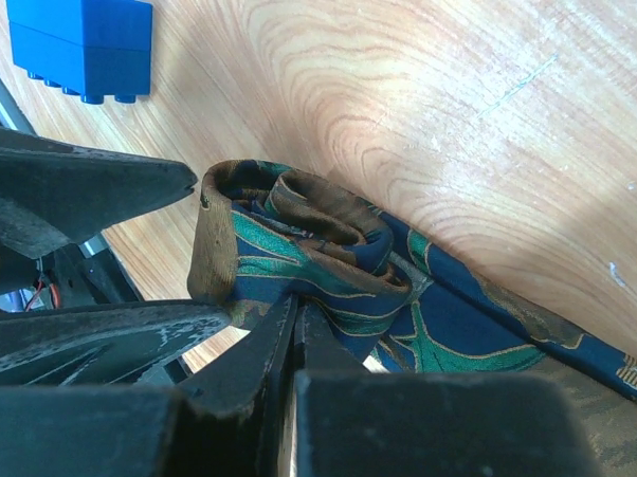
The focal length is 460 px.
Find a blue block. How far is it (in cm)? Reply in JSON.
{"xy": [101, 23], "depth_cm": 18.1}
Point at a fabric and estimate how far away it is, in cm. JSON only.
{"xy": [293, 237], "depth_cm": 13.3}
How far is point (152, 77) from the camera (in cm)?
20.8
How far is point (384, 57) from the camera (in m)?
0.140
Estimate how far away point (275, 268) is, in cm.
13.3
